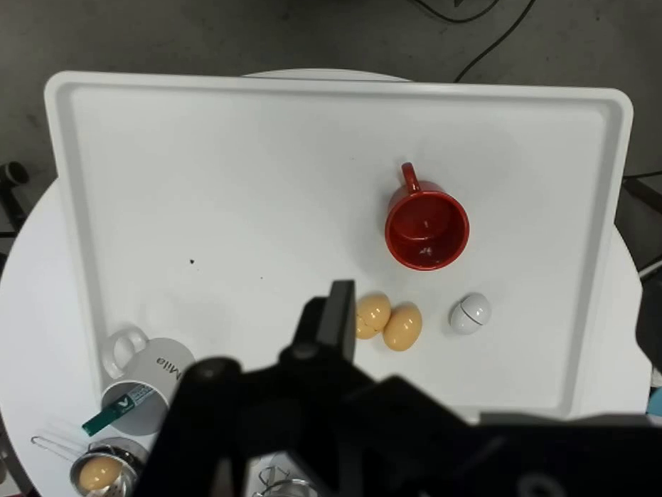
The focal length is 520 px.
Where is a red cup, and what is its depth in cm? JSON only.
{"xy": [426, 231], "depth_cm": 63.6}
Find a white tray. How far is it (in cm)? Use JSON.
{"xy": [230, 171], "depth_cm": 62.3}
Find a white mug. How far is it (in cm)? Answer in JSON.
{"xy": [144, 360], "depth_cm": 66.4}
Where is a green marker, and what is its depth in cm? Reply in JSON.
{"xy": [138, 394], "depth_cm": 66.2}
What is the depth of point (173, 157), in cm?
61.8
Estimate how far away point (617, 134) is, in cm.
59.4
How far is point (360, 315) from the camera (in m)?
0.649
